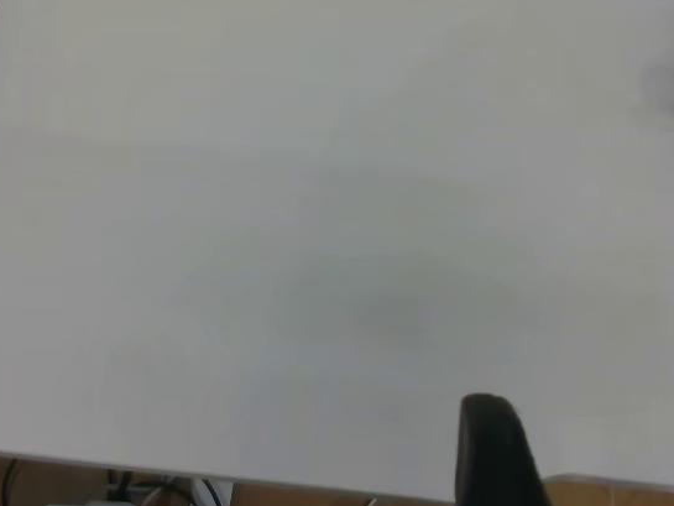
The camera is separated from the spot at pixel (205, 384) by 48.1 centimetres.
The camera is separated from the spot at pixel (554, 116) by 58.5 centimetres.
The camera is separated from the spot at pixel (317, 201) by 54.6 centimetres.
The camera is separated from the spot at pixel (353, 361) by 49.0 centimetres.
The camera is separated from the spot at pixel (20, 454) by 45.7 centimetres.
